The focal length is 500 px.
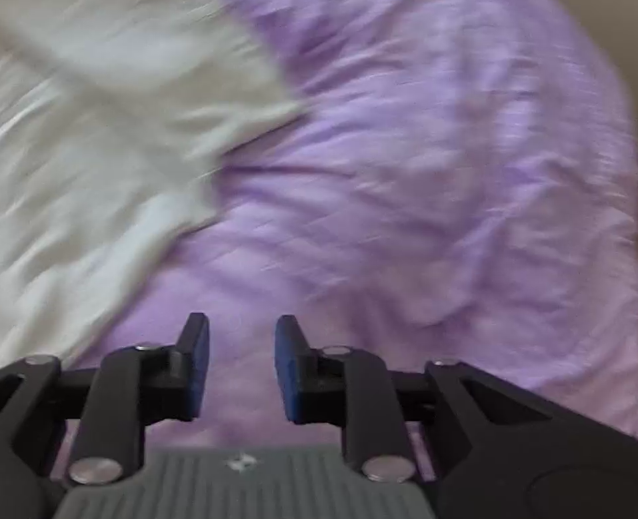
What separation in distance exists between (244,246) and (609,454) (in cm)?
37.9

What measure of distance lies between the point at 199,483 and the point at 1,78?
54.2cm

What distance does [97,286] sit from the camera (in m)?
0.341

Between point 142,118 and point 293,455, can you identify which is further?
point 142,118

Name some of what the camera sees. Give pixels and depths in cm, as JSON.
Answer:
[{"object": "bed", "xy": [417, 133], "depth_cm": 61.1}]

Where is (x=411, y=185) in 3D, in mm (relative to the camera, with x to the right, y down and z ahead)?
(106, -82, 558)

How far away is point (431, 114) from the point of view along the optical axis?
2.114 feet

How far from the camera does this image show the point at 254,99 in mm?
578

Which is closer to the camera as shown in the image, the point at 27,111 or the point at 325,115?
the point at 27,111

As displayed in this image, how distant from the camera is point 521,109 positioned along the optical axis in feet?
2.456

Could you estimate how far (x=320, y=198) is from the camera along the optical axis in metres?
0.502

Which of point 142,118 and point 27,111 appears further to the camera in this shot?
point 142,118

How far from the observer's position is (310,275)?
41.8 centimetres

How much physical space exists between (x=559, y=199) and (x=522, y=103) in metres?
0.190

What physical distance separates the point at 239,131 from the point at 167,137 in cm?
8.5

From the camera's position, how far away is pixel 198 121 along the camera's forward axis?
20.47 inches

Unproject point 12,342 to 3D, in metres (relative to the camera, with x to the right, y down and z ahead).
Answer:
(-0.202, 0.061, 0.286)

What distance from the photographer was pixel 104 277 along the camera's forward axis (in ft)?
1.150
